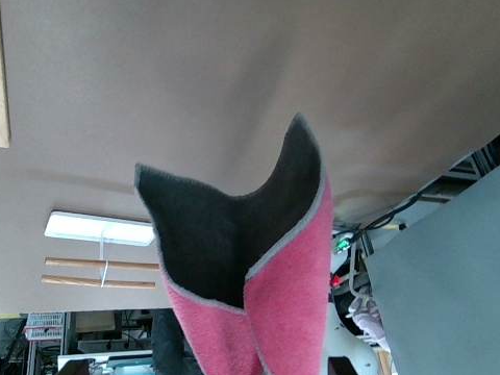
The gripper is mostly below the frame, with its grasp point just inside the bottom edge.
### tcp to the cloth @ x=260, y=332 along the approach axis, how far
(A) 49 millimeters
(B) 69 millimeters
B

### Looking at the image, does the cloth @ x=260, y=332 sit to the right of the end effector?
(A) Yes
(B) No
A

